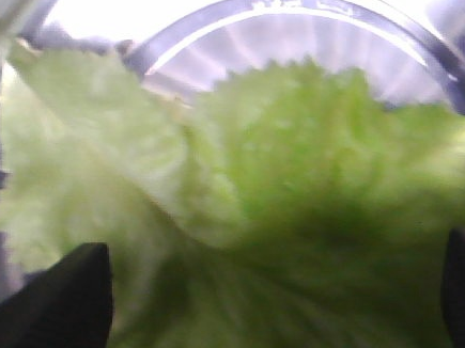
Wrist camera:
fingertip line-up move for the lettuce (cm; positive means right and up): (+0.0, +1.2)
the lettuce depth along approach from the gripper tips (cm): 0.6
